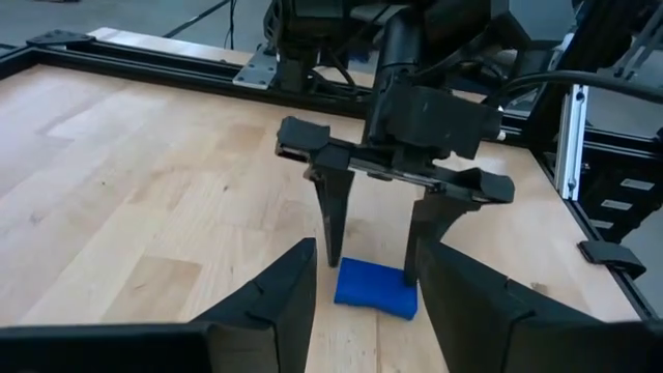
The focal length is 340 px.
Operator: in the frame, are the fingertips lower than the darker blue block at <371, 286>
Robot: No.
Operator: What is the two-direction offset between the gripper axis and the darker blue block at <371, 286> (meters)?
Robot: To line the gripper up with the darker blue block at <371, 286> in its own frame, it should move 0.02 m to the right and 0.10 m down.
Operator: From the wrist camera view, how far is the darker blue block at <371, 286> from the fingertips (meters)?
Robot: The darker blue block at <371, 286> is 0.16 m away.
